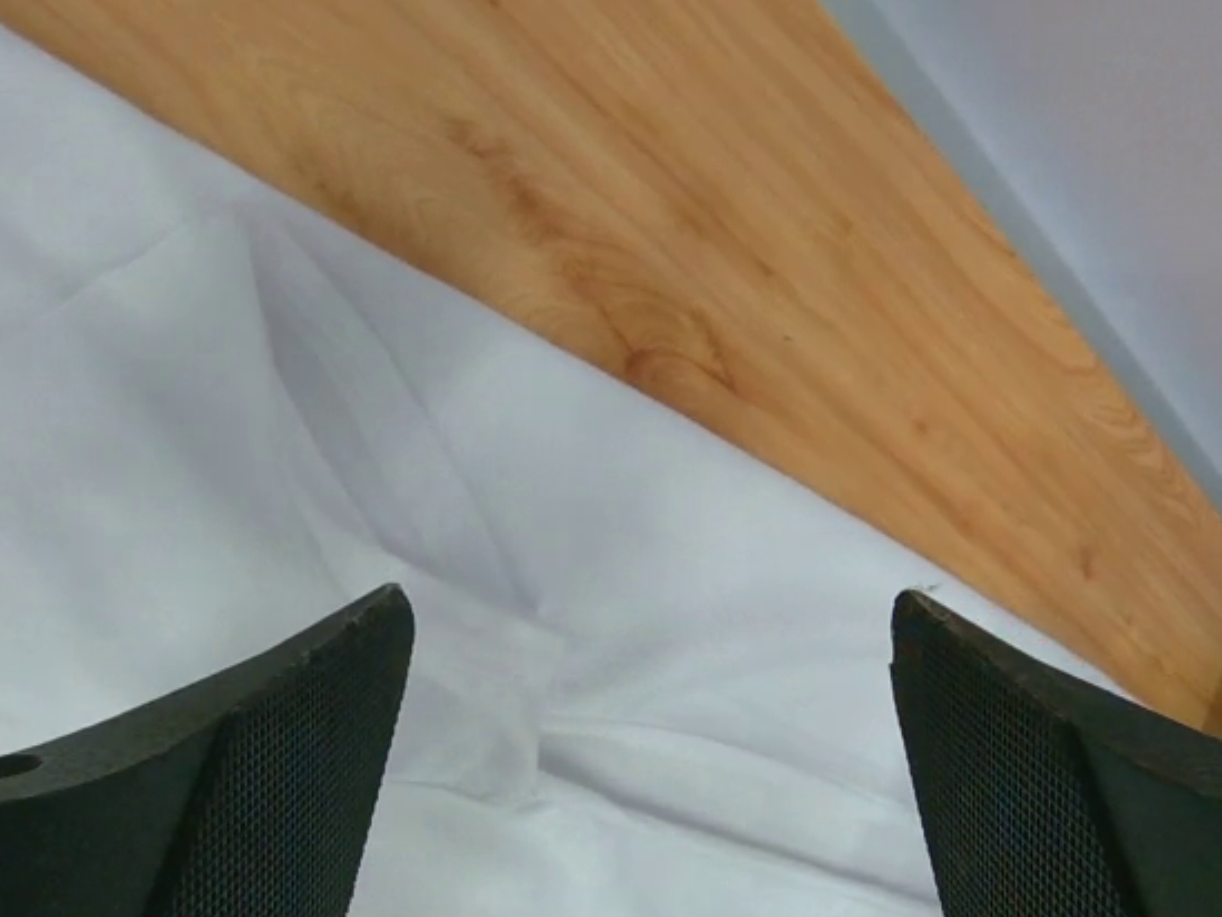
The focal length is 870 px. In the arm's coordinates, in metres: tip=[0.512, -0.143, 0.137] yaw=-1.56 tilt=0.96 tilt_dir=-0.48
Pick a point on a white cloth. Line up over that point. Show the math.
White cloth: at (217, 419)
Where the gripper would land: (413, 553)
Offset right in the picture ≈ -0.051 m
Offset up in the picture ≈ 0.037 m
Picture right, in the arm's axes = (cos(yaw), sin(yaw)) = (cos(-1.56), sin(-1.56)) = (0.011, -1.000)
Picture up, in the arm's axes = (-sin(yaw), cos(yaw)) = (1.000, 0.011)
Move = offset right × picture right + offset up × picture up = -0.051 × (0.011, -1.000) + 0.037 × (1.000, 0.011) = (0.036, 0.051) m
New position = tip + move = (0.512, -0.143) + (0.036, 0.051) = (0.548, -0.092) m
Distance to move = √(0.036² + 0.051²) = 0.062 m
Lined up already (within 0.02 m)? 0.062 ≥ 0.02, so no
